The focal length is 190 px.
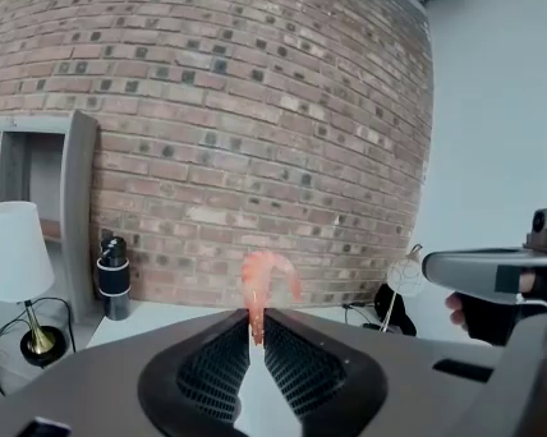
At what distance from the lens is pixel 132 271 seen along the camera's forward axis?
53.1cm

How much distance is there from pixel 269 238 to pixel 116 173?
53.0 cm

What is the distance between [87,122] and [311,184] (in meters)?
0.706

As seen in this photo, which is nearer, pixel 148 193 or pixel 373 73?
pixel 148 193

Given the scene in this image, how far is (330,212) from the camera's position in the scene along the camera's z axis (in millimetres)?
723

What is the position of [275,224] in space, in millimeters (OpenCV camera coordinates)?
(7, 20, 659)

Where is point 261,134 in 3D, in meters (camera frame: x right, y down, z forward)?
(-0.035, -0.263, 0.578)

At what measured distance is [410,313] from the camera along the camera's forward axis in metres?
0.814

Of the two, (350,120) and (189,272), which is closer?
(189,272)

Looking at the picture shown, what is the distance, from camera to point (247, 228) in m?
0.629

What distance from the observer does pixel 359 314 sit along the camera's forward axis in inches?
31.62

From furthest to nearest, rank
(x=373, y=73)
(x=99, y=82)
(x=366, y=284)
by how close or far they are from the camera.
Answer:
(x=366, y=284) > (x=373, y=73) > (x=99, y=82)

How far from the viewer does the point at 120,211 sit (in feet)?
1.591

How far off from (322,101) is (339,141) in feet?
0.505

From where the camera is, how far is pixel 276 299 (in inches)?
28.68

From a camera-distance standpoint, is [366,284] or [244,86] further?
[366,284]

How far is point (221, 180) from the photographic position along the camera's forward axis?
1.867 ft

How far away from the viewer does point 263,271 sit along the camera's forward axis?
13.3 centimetres

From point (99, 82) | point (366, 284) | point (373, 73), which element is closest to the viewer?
point (99, 82)

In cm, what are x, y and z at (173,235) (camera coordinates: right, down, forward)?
(-31.2, 5.5, 55.5)

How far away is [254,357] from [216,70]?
2.823 ft

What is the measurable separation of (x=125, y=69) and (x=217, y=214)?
0.544m

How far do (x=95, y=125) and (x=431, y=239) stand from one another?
143.4 centimetres
